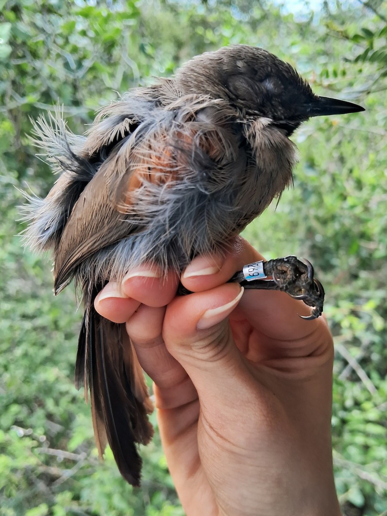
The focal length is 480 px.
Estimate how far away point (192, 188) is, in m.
0.129
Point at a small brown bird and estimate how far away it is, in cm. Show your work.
Location: (163, 199)
Endpoints: (76, 382), (247, 48)
Size in pixels = √((247 − 76)² + (382 − 48)²) = 375 px
Real size ≈ 11.0 cm
Depth = focal length × real size / size in pixels = 480 × 11.0 / 375 = 14.1 cm
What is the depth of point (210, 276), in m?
0.135
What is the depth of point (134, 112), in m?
0.141
